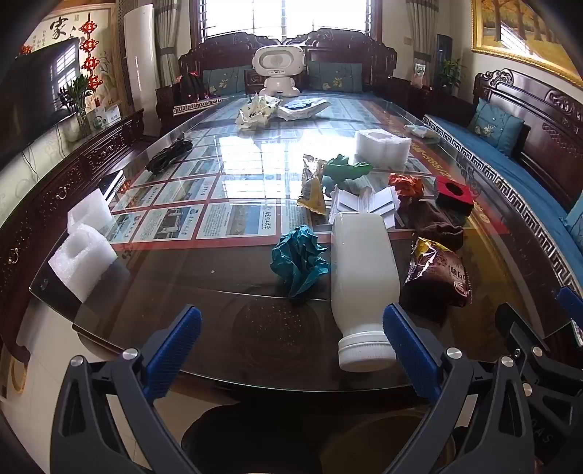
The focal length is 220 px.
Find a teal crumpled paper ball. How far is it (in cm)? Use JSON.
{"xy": [299, 259], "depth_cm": 19.4}
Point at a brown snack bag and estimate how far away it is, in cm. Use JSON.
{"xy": [439, 274], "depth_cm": 16.9}
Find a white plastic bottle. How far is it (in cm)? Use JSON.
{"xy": [361, 281], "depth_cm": 14.8}
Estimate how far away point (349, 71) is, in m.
1.574
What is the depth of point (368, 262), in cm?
15.9
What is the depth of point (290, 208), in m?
0.291
